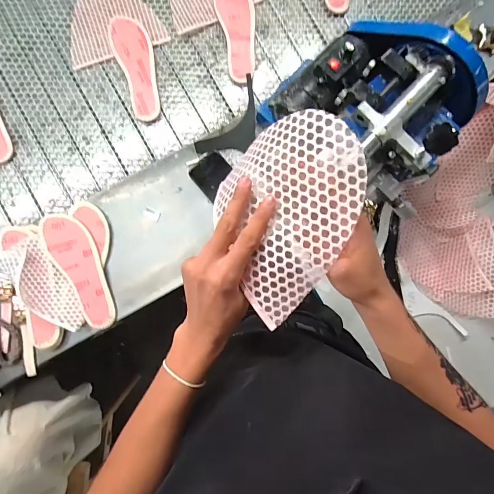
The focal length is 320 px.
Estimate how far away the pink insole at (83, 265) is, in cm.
64.5
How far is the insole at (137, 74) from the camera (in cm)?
68.9
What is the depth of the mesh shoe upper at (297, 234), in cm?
31.3
